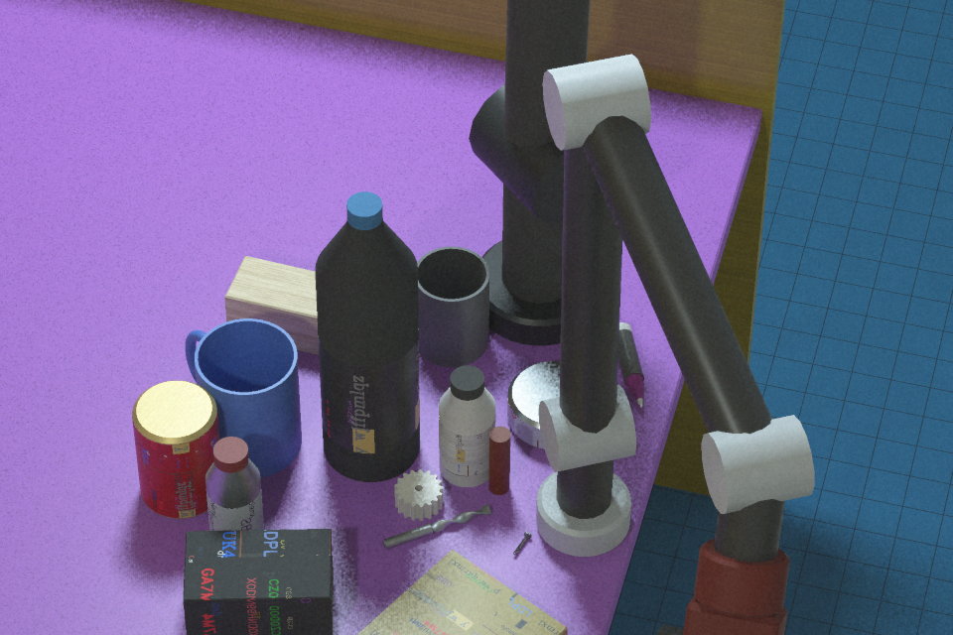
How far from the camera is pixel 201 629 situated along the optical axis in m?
2.761

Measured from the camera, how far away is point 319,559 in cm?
276.1

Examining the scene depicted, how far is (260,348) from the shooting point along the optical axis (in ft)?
9.552

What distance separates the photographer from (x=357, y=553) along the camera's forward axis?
112.34 inches

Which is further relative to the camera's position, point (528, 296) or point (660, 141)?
point (660, 141)

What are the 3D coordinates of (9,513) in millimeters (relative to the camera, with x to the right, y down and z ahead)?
(-416, 175, 2882)

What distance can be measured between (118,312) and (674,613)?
0.838 metres

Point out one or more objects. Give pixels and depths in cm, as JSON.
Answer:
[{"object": "bottle", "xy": [466, 428], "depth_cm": 284.5}]

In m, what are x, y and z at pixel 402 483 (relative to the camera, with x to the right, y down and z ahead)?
(-0.066, 0.148, 2.882)

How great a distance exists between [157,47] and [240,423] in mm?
589

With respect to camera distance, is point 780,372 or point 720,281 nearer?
point 720,281

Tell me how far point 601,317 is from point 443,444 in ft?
0.934

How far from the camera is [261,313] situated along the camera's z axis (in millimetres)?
2992

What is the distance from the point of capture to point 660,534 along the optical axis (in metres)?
3.656

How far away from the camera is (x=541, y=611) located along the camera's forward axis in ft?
9.147

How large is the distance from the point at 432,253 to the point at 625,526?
0.324 m

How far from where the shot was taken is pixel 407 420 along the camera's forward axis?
112.97 inches

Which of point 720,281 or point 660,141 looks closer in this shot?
point 660,141
